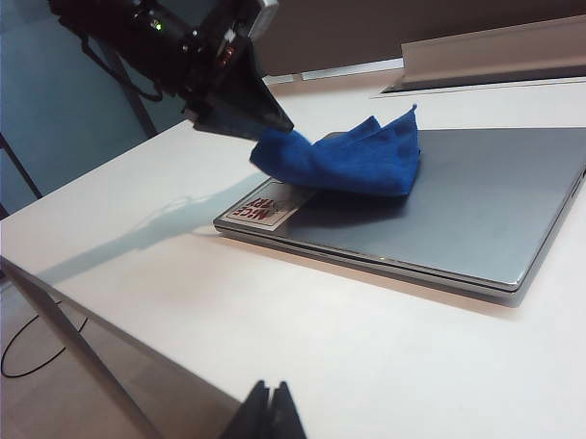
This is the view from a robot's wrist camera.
Ignoring the half of the frame that the laptop at (472,213) is missing from, which half remains to look at, left or right?
Answer:
right
If the laptop at (472,213) and the rag at (342,159) were packed into a tray keeping their left-to-right order from the photo, which end would the rag at (342,159) go in, right or left?
Answer:
left
